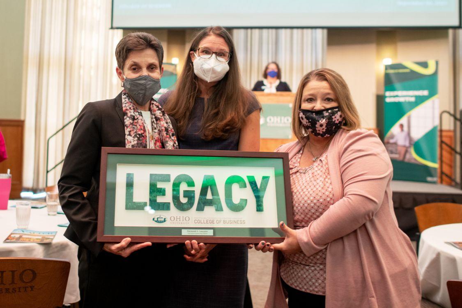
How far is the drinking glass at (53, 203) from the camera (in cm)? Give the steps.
Edges: (51, 191), (53, 215)
Real span ≈ 16.3 cm
Span in the image = √((53 - 51)² + (215 - 191)²) = 24 px
Focal length ≈ 370 px
Depth = focal length × real span / span in the image = 370 × 16.3 / 24 = 251.3 cm
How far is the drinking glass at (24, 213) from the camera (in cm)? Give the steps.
Edges: (23, 201), (23, 229)
Real span ≈ 15.6 cm
Span in the image = 229 - 201 = 28 px
Depth = focal length × real span / span in the image = 370 × 15.6 / 28 = 206.1 cm
